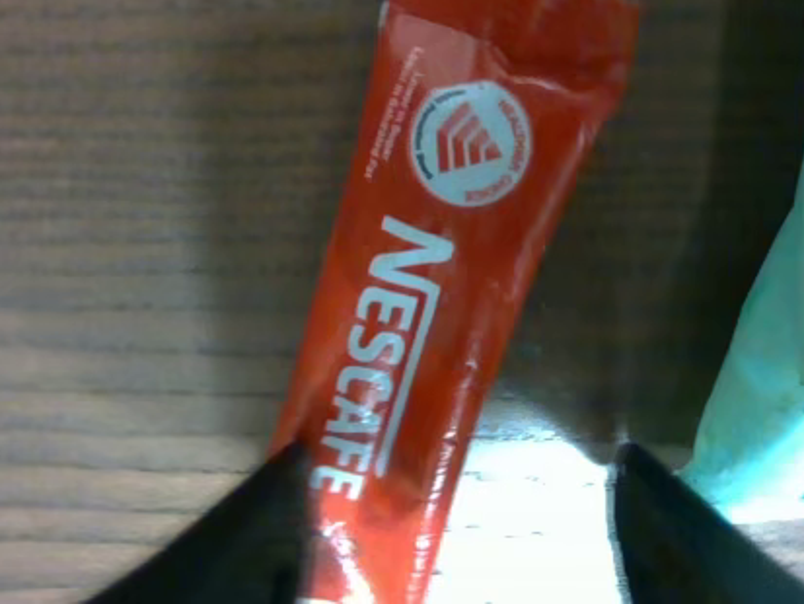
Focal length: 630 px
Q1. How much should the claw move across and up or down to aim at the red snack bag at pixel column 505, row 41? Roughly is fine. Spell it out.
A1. Right: one centimetre and up: six centimetres.

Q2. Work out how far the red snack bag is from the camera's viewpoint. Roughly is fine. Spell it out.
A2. Eight centimetres.

